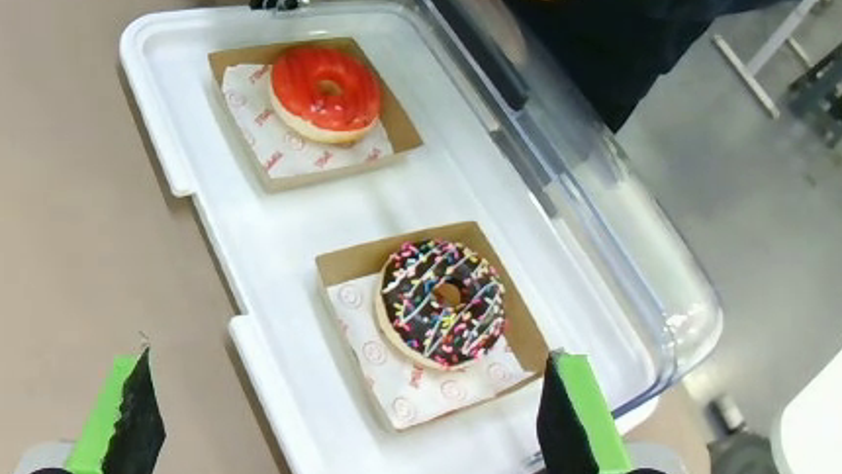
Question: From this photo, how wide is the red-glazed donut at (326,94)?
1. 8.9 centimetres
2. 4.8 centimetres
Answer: 1

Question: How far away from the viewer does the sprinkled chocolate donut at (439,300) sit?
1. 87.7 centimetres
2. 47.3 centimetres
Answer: 2

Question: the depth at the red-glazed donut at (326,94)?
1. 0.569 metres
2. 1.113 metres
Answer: 1

